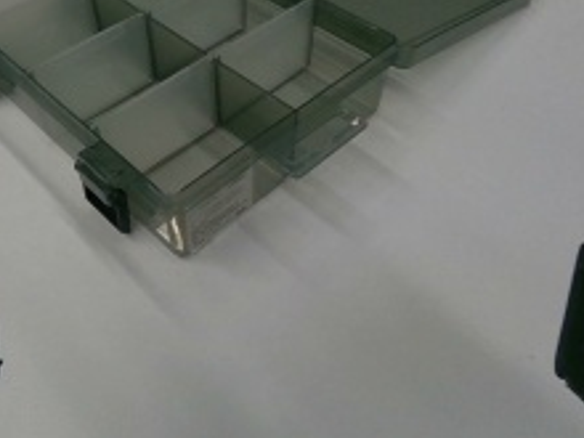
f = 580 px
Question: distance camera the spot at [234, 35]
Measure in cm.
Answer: 32 centimeters

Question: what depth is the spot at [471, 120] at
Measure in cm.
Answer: 29 centimeters

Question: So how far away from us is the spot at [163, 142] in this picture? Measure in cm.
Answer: 25 centimeters

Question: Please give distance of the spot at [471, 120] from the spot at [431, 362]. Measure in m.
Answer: 0.13 meters

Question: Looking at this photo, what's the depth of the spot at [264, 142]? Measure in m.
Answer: 0.22 meters

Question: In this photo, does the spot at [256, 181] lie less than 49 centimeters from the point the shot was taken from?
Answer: yes

